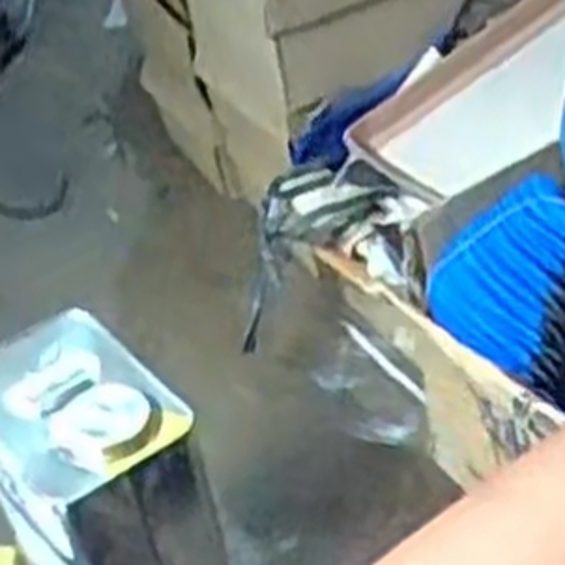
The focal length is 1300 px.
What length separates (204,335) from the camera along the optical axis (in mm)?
1194

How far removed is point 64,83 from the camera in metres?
1.63

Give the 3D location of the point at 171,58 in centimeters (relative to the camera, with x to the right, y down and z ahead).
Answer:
(-10.7, -21.7, 129.2)

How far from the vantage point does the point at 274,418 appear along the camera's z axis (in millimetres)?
1112

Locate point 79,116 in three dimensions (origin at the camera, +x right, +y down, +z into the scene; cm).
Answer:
(-23.3, -19.0, 153.9)

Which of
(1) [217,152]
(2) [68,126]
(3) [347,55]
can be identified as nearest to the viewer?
(3) [347,55]

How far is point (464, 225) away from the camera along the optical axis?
0.90m

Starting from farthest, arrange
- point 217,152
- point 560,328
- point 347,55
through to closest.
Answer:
point 217,152 → point 347,55 → point 560,328

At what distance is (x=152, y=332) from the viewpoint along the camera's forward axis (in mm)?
1239

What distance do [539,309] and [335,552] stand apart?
14.43 inches

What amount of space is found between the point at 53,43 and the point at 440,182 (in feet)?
2.58

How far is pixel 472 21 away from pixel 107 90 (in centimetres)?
61.4

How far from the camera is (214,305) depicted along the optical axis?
124.8 cm

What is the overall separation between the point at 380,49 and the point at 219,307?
0.965ft

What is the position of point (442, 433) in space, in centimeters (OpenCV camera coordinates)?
(12.6, 11.9, 101.9)

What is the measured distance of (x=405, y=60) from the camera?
1120 mm

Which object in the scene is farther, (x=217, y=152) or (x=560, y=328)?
(x=217, y=152)

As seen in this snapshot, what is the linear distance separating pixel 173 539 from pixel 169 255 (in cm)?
41.3

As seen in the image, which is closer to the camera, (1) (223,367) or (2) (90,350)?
(2) (90,350)

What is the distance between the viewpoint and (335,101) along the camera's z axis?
3.668 feet

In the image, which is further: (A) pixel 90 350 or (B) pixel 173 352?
(B) pixel 173 352

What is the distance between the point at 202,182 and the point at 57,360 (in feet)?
1.77

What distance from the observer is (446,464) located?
3.426 feet
